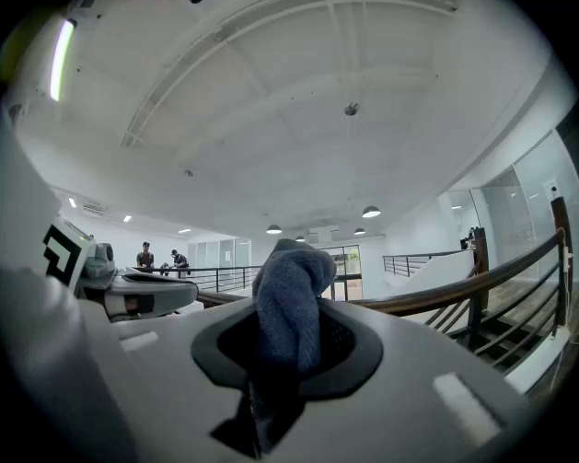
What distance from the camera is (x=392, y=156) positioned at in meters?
2.739

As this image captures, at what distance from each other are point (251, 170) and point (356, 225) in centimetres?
566.3

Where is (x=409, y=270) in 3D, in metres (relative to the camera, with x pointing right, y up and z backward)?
(4.011, -1.325, -3.723)

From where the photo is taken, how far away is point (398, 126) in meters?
1.982

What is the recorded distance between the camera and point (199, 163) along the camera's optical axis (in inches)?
111.53

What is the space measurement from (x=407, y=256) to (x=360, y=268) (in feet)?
11.805

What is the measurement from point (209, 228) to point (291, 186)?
2814 mm

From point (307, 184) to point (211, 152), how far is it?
108.17 inches

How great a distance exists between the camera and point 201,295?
2.334 ft

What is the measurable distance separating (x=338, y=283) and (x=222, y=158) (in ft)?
25.897

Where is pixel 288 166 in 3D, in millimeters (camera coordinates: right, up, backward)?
(-26, 1675, -3348)

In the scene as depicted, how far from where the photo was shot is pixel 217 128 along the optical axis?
2078 mm

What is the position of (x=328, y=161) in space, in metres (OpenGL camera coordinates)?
(0.974, 1.766, -3.204)

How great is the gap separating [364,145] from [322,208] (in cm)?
304.4

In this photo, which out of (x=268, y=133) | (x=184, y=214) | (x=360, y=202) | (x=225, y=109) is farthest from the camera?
(x=360, y=202)

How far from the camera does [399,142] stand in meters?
2.326

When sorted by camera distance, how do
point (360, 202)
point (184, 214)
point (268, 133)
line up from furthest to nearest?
point (360, 202) > point (184, 214) > point (268, 133)

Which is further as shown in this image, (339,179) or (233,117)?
(339,179)

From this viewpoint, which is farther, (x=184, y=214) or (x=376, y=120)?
(x=184, y=214)

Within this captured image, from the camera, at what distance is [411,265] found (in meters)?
3.660

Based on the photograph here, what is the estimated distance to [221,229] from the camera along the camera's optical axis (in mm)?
4283

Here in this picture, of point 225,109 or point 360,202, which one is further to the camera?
point 360,202

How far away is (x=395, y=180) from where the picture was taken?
11.632 feet
